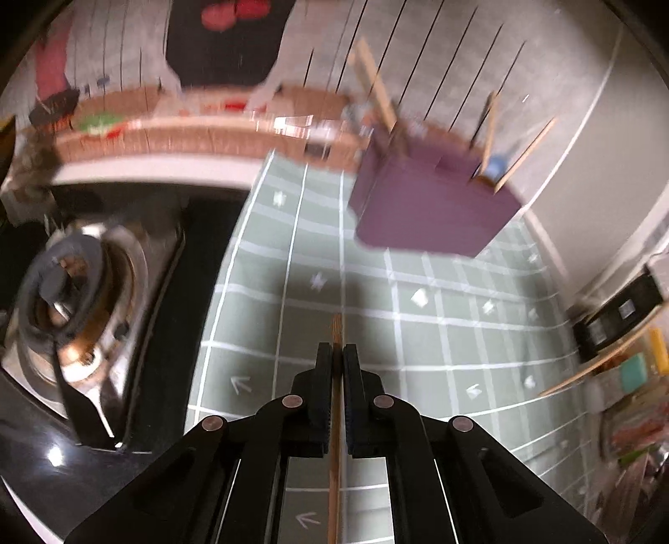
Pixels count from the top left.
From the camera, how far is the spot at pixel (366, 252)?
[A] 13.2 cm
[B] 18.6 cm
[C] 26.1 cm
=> [C]
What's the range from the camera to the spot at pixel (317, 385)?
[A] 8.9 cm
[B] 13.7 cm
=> [A]
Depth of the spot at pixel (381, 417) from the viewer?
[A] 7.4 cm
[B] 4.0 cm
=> [A]
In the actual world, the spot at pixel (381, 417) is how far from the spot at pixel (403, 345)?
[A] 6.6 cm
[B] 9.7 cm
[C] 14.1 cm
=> [C]
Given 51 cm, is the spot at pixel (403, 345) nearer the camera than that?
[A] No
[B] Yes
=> [B]
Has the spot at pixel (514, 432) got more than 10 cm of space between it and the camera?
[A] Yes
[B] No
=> [A]
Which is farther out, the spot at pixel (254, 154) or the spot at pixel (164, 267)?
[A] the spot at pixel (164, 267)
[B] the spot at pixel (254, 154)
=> [B]
